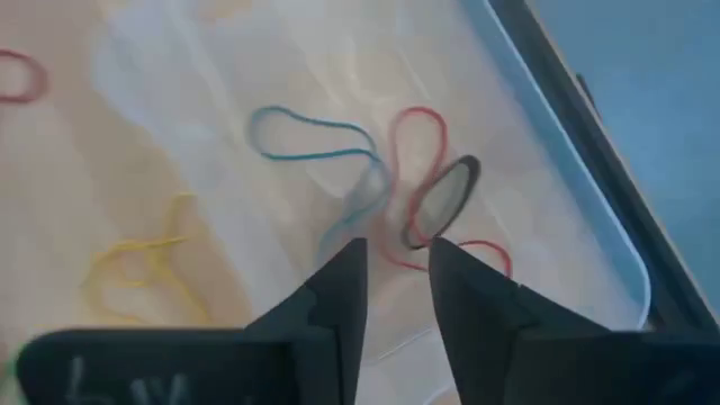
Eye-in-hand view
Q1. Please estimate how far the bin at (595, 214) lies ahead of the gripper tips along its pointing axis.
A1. about 10.4 centimeters

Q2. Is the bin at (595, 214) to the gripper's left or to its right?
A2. right

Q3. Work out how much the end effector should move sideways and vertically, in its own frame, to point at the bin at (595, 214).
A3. 13.0 centimeters right, 2.6 centimeters down

